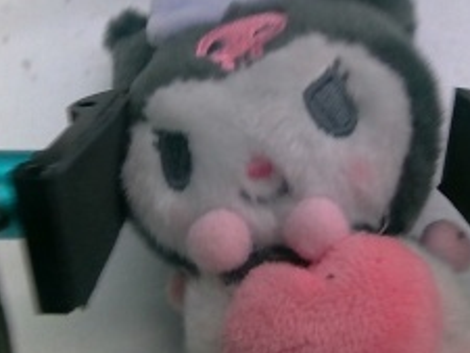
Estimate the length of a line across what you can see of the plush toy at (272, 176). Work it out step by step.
Real span ≈ 6.0 cm
Edges: (131, 217), (438, 128)
Apparent span = sqrt((438 - 131)^2 + (217 - 128)^2) = 320 px
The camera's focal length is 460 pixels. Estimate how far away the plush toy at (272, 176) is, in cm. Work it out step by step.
Distance = focal length * real span / apparent span = 460 * 6.0 / 320 = 8.6 cm
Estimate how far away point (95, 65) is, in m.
0.15
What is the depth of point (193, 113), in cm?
8.0
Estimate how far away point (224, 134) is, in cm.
7.8
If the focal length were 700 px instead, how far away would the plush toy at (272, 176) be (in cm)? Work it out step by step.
Distance = focal length * real span / apparent span = 700 * 6.0 / 320 = 13.1 cm
